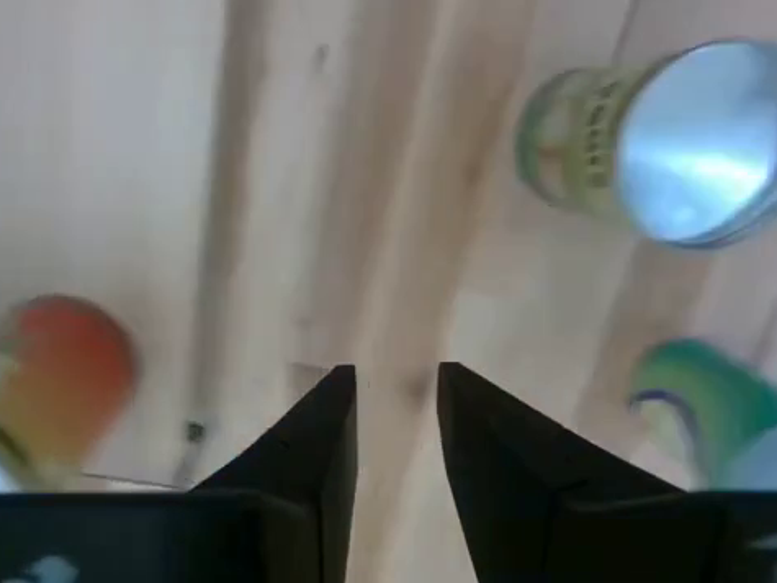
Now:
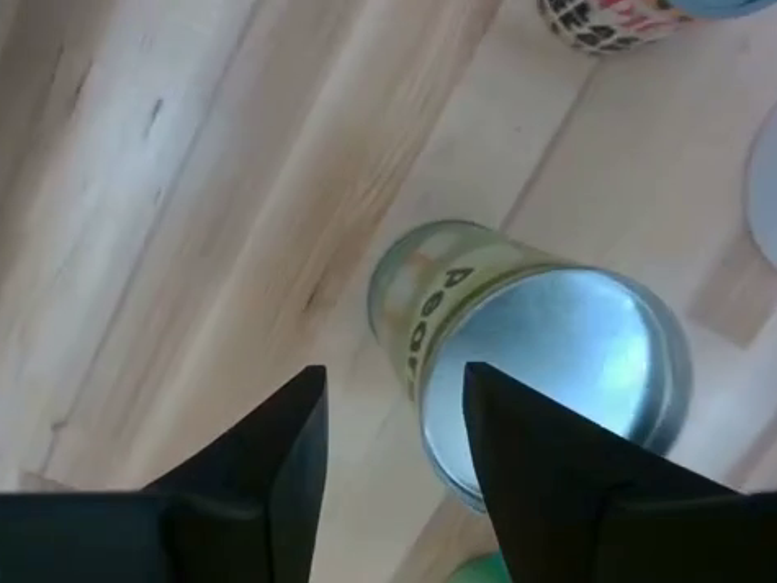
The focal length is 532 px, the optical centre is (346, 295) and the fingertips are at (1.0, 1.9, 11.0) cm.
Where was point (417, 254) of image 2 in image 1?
[560, 97]
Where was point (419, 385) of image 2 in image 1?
[610, 171]
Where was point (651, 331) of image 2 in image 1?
out of view
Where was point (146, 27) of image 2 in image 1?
out of view
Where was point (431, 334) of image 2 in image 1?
[607, 132]
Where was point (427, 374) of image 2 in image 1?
[617, 158]
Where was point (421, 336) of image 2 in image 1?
[597, 138]
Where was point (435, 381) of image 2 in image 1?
[630, 158]
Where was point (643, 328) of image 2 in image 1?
[773, 78]
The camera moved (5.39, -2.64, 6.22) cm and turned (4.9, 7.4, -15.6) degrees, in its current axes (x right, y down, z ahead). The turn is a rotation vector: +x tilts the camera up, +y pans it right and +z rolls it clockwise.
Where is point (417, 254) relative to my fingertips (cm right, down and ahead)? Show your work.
In image 1: (560, 97)
Lens distortion: small
Without the rotation = (560, 97) rotated by (-4.9, -7.4, 15.6) degrees = (516, 205)
Shift in x = 516 − 417 = 99 px
Pixels from centre = 516 − 346 = 170 px
Depth = (focal length × move right − pixels from centre × move ahead) / shift = (532 × 5.39 − 170 × 6.22) / 99 = (2867.48 − 1057.4) / 99 = 1810.08 / 99 = 18.3 cm
Right of the camera = (x − centre x) × depth / focal length = (417 − 346) × 18.3 / 532 = 2.4 cm
Down from the camera = (y − centre y) × depth / focal length = (254 − 295) × 18.3 / 532 = -1.4 cm
Offset = (right, down, depth) − fingertips = (2.4, -1.4, 18.3) − (1.0, 1.9, 11.0) = (1.4, -3.3, 7.3) cm
Between the fingers? no
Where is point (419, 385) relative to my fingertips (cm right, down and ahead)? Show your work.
In image 1: (610, 171)
Lens distortion: small
Without the rotation = (610, 171) rotated by (-4.9, -7.4, 15.6) degrees = (543, 284)
Shift in x = 543 − 419 = 124 px
Pixels from centre = 543 − 346 = 197 px
Depth = (focal length × move right − pixels from centre × move ahead) / shift = (532 × 5.39 − 197 × 6.22) / 124 = (2867.48 − 1225.34) / 124 = 1642.14 / 124 = 13.2 cm
Right of the camera = (x − centre x) × depth / focal length = (419 − 346) × 13.2 / 532 = 1.8 cm
Down from the camera = (y − centre y) × depth / focal length = (385 − 295) × 13.2 / 532 = 2.2 cm
Offset = (right, down, depth) − fingertips = (1.8, 2.2, 13.2) − (1.0, 1.9, 11.0) = (0.8, 0.3, 2.2) cm
Between the fingers? no
